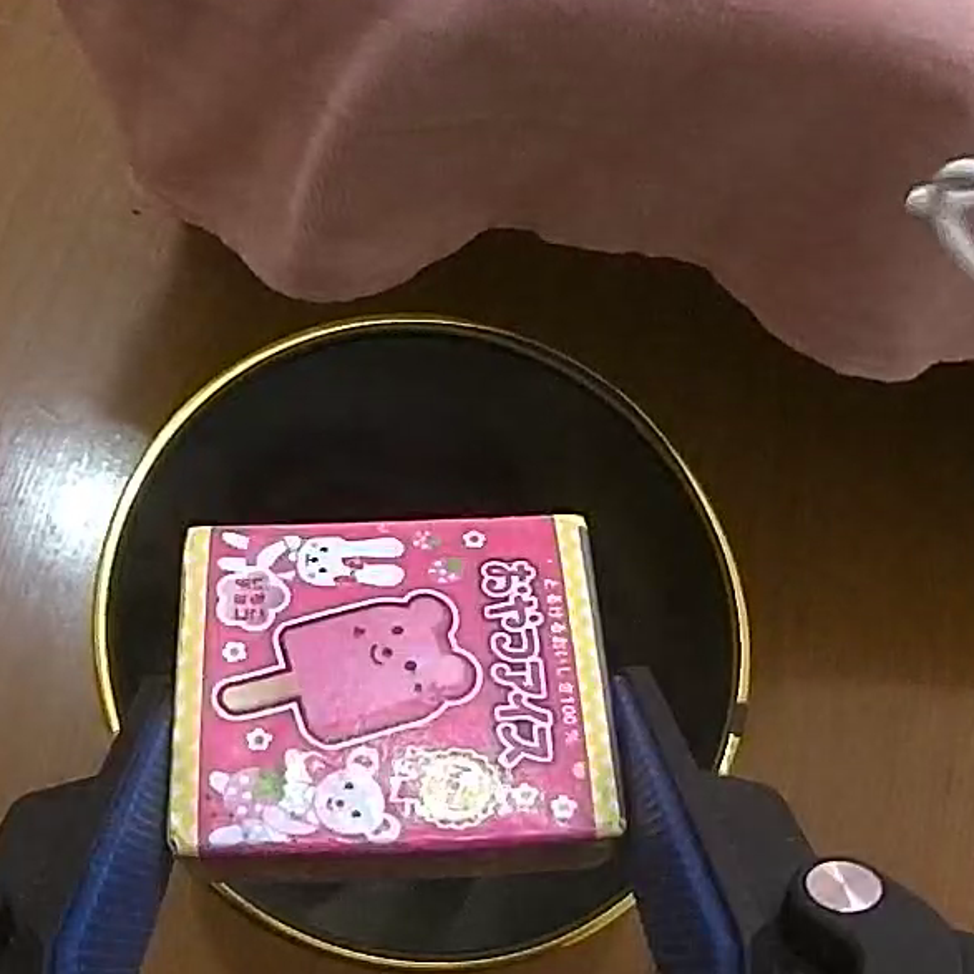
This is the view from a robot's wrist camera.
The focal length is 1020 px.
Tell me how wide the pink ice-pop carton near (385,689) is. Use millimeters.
48 mm
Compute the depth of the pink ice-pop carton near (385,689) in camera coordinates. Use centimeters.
11.1 cm
